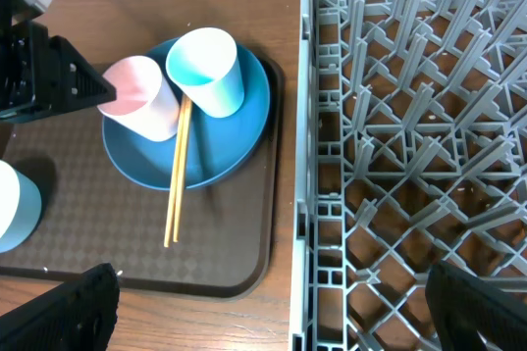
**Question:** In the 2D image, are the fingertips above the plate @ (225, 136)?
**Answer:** no

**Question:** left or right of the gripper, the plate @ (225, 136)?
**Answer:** left

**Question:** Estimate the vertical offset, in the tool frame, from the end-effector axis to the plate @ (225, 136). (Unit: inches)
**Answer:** down 2.0

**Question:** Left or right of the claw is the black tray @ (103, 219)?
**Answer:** left

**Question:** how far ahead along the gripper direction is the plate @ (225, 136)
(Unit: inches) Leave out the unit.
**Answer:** 11.9

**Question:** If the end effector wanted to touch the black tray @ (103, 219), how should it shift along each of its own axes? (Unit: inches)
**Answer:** left 7.8, down 5.5 and forward 10.0

